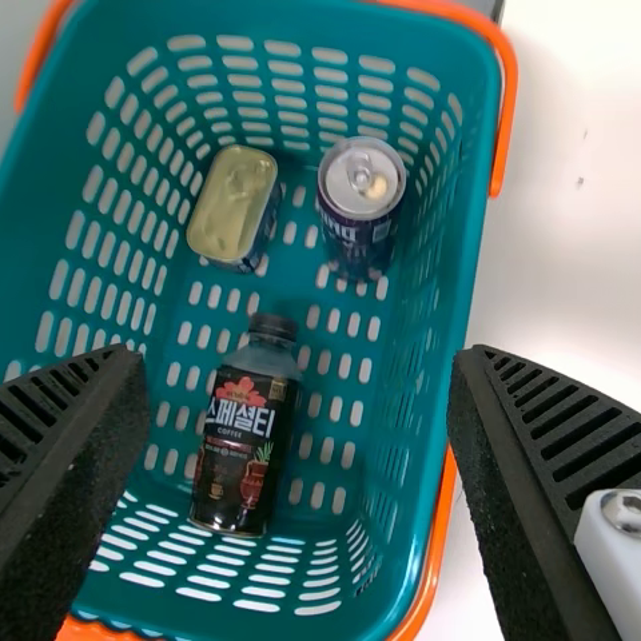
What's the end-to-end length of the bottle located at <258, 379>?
Around 16.1 cm long.

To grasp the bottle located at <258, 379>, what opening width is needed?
Around 6.4 cm across.

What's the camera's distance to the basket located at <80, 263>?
I'd estimate 34.9 cm.

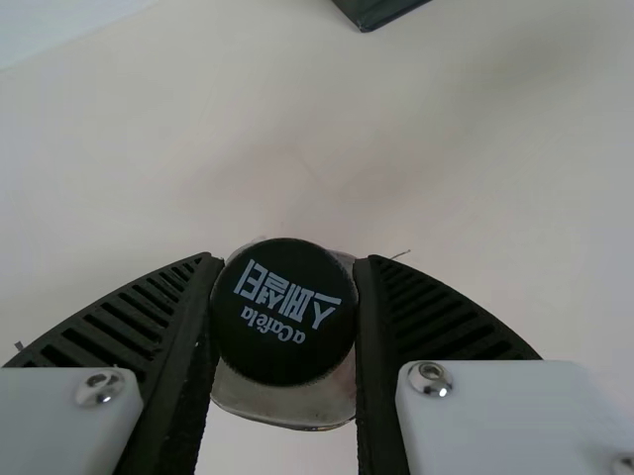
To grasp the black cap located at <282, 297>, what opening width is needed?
Around 3.7 cm across.

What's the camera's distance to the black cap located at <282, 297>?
I'd estimate 10.0 cm.

